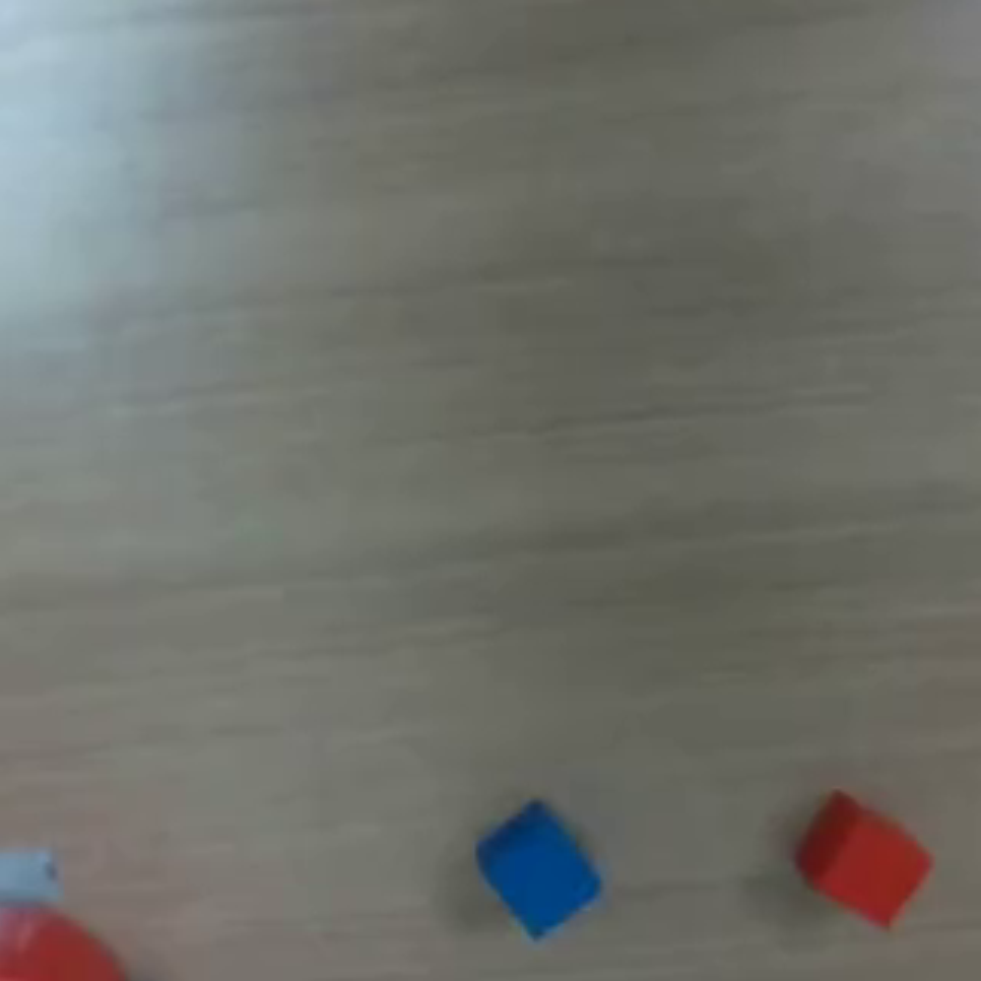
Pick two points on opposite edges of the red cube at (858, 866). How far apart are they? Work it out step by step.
Actual size ≈ 2.6 cm
Edges: (839, 899), (886, 821)
Size in the image = sqrt((886 - 839)^2 + (899 - 821)^2) = 91 px
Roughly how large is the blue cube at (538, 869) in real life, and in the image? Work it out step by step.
Actual size ≈ 3.2 cm
Edges: (503, 823), (571, 913)
Size in the image = sqrt((571 - 503)^2 + (913 - 823)^2) = 113 px
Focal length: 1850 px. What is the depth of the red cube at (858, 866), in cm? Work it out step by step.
Depth = focal length * actual size / size in the image = 1850 * 2.6 / 91 = 52.9 cm
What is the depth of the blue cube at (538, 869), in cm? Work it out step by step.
Depth = focal length * actual size / size in the image = 1850 * 3.2 / 113 = 52.4 cm
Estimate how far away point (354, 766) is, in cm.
55.6
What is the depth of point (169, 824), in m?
0.557
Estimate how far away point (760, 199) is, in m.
0.534
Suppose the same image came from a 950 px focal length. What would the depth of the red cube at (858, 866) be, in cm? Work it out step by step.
Depth = focal length * actual size / size in the image = 950 * 2.6 / 91 = 27.1 cm
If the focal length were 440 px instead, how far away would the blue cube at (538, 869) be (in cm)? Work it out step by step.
Depth = focal length * actual size / size in the image = 440 * 3.2 / 113 = 12.5 cm
